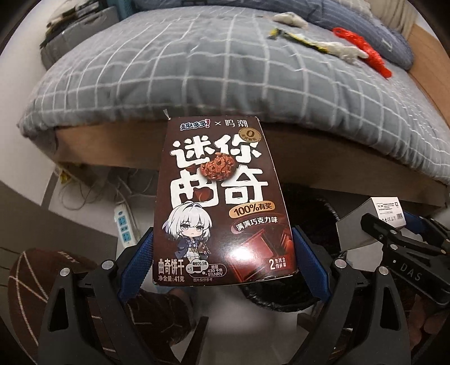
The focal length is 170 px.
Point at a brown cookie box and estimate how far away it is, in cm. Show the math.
Position in the image: (221, 202)
Opposite edges: (156, 201), (283, 200)
Size in the image = √((283 − 156)² + (201 − 200)²) = 127 px
True size ≈ 8.9 cm
Distance = focal length × true size / size in the image = 170 × 8.9 / 127 = 11.9 cm
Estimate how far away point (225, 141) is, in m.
0.144
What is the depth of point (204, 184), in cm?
12.1
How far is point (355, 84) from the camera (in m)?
0.159
